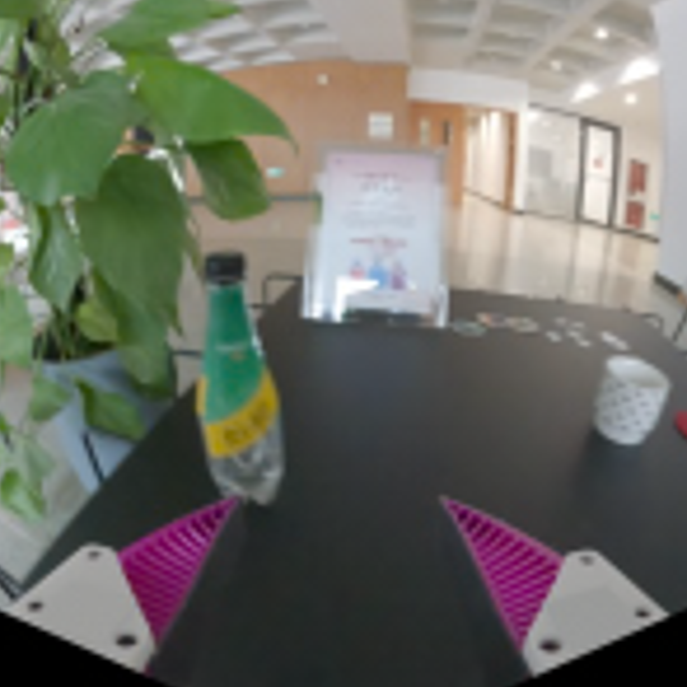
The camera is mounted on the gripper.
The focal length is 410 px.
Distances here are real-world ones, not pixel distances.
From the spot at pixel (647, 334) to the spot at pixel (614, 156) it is 354 inches.
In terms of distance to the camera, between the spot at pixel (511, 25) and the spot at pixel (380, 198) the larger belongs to the spot at pixel (511, 25).
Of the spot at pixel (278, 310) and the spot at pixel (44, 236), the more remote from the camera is the spot at pixel (278, 310).
